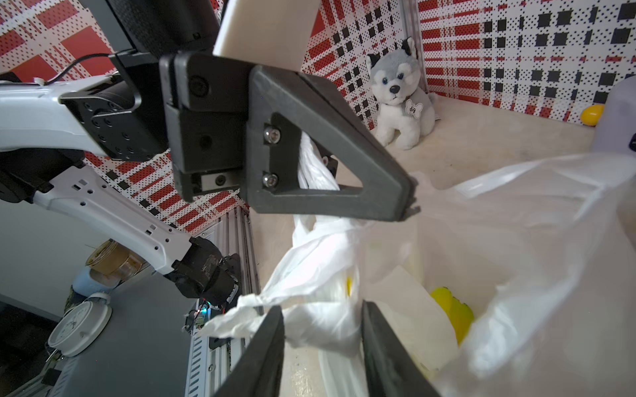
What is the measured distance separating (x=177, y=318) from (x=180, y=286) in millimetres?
180

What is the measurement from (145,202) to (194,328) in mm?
388

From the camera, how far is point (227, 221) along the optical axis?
71.8 centimetres

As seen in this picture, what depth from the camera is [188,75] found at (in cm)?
8.8

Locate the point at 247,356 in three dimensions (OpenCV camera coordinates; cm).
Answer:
(-2.1, 4.4, 6.7)

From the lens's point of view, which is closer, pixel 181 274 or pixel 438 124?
pixel 181 274

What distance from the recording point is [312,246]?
0.11 m

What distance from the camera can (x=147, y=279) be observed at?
69.0 cm

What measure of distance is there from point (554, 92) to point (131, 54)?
2.380 ft

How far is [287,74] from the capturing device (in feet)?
0.33

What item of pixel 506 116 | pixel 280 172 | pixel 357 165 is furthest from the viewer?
pixel 506 116

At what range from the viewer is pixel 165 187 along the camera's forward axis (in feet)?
2.15

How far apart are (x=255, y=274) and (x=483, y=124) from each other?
2.134 ft

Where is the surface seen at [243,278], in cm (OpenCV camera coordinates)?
(-16.9, 17.1, 51.5)

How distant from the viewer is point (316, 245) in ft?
0.35

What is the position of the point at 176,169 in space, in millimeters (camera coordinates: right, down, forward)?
(-71, -13, 113)

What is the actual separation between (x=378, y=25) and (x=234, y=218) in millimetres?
702

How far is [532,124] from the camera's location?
19.03 inches

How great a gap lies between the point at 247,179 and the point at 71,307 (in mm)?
945

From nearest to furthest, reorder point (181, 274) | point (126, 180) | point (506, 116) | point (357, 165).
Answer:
point (357, 165)
point (181, 274)
point (506, 116)
point (126, 180)

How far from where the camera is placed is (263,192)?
0.385 feet

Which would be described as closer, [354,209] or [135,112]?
[354,209]

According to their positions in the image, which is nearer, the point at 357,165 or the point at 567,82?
the point at 357,165
